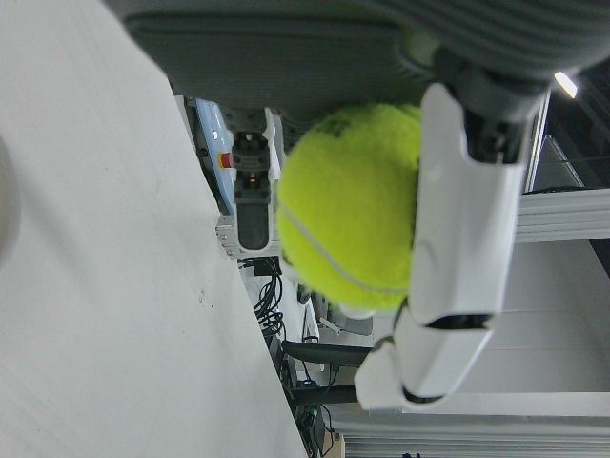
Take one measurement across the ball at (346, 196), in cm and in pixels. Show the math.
Actual size ~ 5.3 cm
Edges: (340, 307), (352, 107)
Size in pixels = sqrt((352 - 340)**2 + (307 - 107)**2) = 200 px
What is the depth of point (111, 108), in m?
0.429
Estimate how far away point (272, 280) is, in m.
1.033
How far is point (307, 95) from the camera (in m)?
0.094
